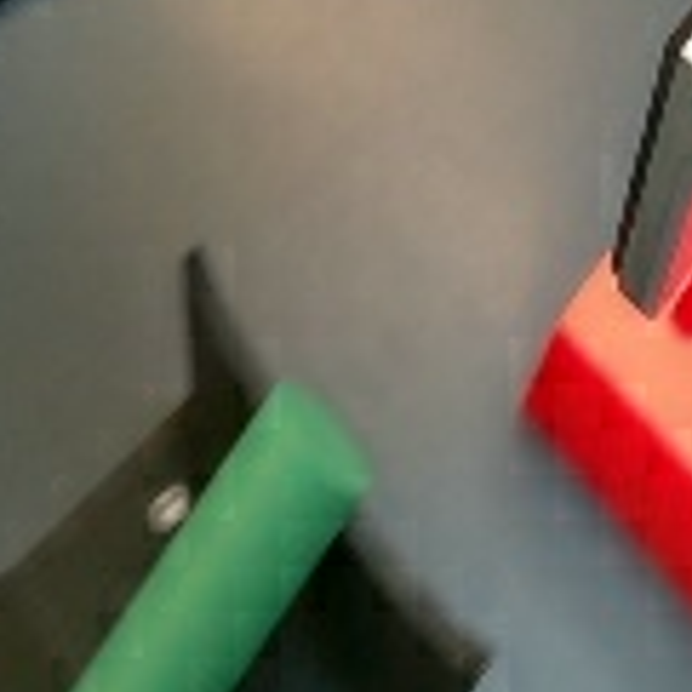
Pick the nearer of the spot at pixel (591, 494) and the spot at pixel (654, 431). The spot at pixel (654, 431) is nearer the lens.
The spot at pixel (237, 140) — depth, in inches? I'd estimate 14.6 inches.
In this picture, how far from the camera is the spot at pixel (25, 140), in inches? About 14.1 inches.
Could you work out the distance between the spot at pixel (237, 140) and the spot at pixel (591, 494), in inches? It's about 6.9 inches.
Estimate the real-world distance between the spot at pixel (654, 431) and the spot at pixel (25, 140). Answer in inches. Best guess: 10.0 inches.
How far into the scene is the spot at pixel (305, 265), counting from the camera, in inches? Close to 13.9 inches.
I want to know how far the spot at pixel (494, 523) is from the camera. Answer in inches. Estimated at 12.7 inches.
